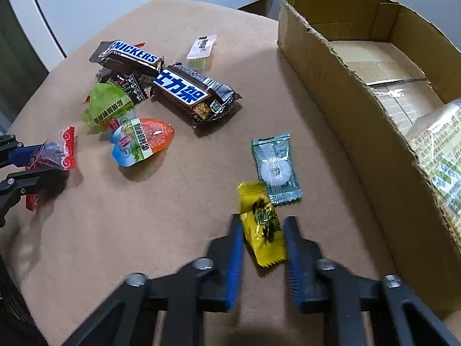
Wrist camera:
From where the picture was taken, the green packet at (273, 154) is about 0.142m away.
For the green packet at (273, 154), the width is 0.023m.
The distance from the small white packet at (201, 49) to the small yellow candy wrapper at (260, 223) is 0.163m.
